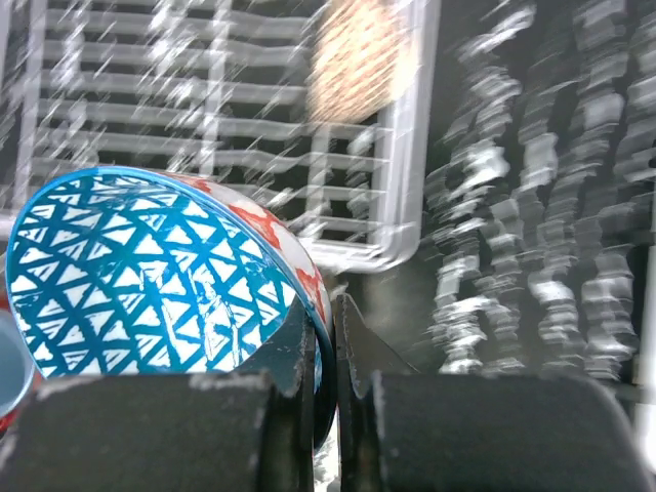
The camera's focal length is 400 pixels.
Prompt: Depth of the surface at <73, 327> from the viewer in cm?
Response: 16.0

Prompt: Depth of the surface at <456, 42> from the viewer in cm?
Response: 40.0

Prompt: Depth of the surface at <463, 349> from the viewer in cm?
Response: 39.1

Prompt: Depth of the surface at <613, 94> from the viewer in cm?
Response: 39.0

